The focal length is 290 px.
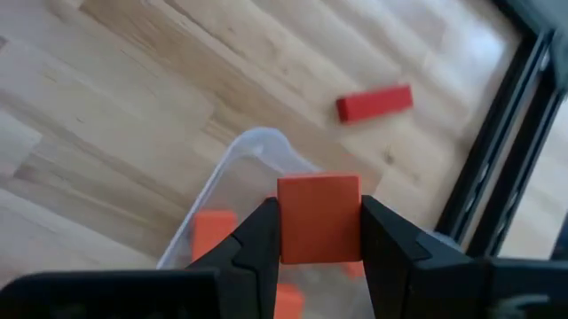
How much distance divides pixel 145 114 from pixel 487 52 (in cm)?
38.1

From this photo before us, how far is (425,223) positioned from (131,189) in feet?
0.941

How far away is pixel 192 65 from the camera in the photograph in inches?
9.18

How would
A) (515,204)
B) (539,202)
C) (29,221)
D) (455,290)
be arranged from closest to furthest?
(455,290), (29,221), (515,204), (539,202)

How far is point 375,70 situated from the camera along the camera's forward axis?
0.291 meters

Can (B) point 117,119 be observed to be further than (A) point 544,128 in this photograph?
No

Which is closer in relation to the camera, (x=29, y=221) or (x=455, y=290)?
(x=455, y=290)

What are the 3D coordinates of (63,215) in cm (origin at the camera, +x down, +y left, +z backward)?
(4.0, 16.2, -20.4)

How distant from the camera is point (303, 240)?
9.7 cm

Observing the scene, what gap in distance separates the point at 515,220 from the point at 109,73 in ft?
1.492

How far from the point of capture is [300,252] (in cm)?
9.7

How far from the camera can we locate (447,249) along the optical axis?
2.60 inches

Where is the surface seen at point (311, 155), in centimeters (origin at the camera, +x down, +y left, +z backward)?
(-0.4, -2.0, -26.7)

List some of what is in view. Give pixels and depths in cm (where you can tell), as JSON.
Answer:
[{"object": "orange-coral block", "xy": [319, 220], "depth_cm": 9.7}, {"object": "red block", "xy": [374, 103], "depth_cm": 27.3}, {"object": "clear tray", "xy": [240, 164]}]

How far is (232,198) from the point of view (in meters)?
0.244

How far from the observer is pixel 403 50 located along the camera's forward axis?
0.992 ft

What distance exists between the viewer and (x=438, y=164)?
31.8 centimetres

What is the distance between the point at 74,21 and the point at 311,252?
0.236m
